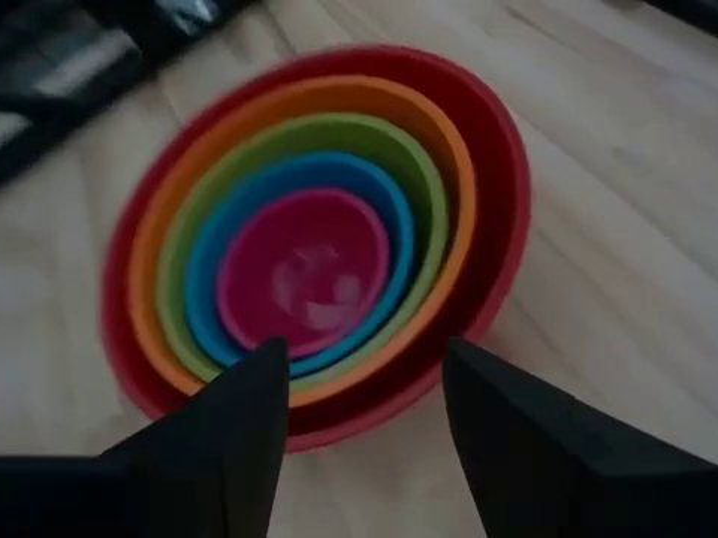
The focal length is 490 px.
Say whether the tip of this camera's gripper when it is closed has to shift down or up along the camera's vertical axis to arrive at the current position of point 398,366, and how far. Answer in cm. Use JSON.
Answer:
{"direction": "down", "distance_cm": 2.6}

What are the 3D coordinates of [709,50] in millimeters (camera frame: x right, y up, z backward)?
(242, 152, -355)

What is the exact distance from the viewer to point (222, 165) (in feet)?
1.116

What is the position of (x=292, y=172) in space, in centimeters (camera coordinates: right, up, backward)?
(-4.6, 6.6, -33.2)

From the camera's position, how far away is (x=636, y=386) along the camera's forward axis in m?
0.275

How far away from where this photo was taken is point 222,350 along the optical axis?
0.284m

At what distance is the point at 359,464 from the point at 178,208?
0.212 metres

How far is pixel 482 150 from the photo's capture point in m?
0.261

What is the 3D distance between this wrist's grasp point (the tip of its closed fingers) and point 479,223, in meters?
0.150

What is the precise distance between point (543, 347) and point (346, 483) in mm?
146

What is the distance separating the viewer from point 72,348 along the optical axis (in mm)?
426

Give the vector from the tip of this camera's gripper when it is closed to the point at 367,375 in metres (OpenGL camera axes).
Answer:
(0.002, -0.029, -0.111)

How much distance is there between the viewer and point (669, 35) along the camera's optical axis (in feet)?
1.218

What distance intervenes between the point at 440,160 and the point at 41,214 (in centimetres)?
49.0

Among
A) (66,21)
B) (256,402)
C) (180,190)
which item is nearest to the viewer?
(256,402)

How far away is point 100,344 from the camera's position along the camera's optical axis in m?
0.418

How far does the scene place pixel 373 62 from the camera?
1.019 ft

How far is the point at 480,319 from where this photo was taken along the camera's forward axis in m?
0.210

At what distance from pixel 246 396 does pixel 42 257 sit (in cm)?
53.6

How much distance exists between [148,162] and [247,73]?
0.145m

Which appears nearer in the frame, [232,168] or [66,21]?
[232,168]

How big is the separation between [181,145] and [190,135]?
0.010 metres

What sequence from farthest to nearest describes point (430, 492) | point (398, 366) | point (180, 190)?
point (180, 190) > point (430, 492) > point (398, 366)

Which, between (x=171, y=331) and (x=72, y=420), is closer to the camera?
(x=171, y=331)

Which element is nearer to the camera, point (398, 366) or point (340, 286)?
point (398, 366)

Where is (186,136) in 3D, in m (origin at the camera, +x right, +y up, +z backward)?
(-0.125, 0.095, -0.341)

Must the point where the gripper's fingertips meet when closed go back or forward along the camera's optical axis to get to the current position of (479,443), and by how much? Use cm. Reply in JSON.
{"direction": "back", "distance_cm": 2.2}
